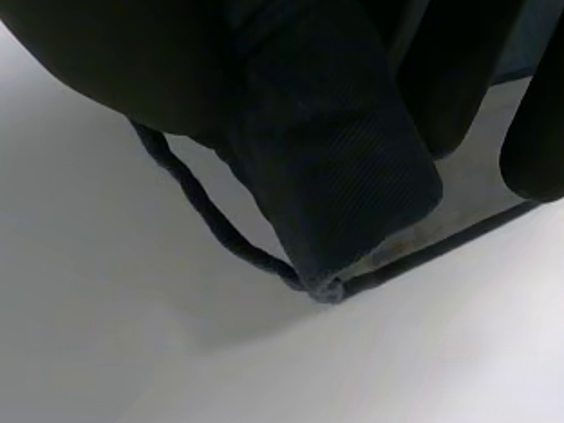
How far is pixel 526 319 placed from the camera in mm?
250

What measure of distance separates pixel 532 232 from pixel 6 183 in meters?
0.177

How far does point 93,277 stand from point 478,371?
0.130 meters

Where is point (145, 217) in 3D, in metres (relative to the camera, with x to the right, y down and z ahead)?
(-0.040, 0.002, 0.211)

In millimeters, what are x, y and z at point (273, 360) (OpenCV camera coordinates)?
(-2, 45, 219)

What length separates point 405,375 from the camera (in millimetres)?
232

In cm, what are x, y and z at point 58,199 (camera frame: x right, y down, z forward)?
(-6.3, -0.3, 20.4)

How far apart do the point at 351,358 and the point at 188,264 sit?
0.196ft

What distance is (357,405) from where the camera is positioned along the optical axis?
8.87 inches

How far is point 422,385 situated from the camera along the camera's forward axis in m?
0.234

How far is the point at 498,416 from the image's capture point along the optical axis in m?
0.241

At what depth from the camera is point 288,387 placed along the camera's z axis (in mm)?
219

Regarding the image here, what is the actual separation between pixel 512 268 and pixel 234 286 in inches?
4.02

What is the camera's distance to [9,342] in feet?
0.643

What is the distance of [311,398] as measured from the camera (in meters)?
0.221

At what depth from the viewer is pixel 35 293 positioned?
0.199 meters

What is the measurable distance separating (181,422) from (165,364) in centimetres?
1.7
